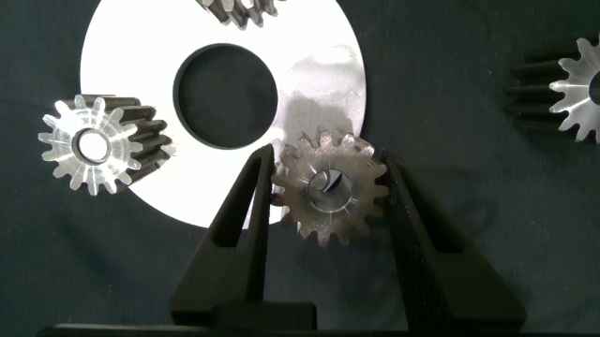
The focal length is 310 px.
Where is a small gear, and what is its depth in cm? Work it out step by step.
Location: (105, 139)
Edge pixels: (101, 186), (106, 96)
Span in the image = sqrt((106 - 101)^2 + (186 - 96)^2) = 90 px
Physical span ≈ 3.8 cm
Depth = focal length * physical span / span in the image = 310 * 3.8 / 90 = 13.1 cm
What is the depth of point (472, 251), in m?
0.077
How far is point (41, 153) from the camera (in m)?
0.159
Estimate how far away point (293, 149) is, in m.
0.112
